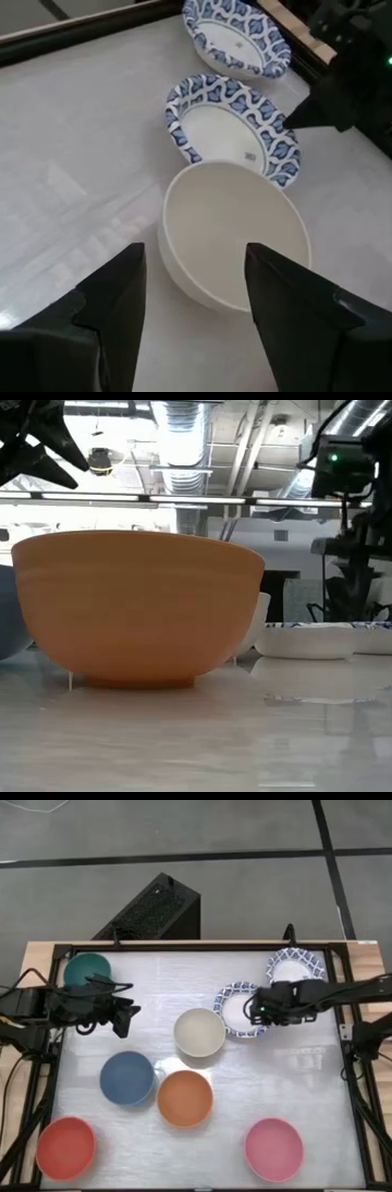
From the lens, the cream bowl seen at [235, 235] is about 424 mm away.
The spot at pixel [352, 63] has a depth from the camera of 341 mm.
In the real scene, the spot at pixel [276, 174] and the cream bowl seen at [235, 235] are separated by 110 mm, point to point.
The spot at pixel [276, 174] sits 478 mm from the camera.
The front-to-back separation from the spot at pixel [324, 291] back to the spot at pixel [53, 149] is 310 mm.
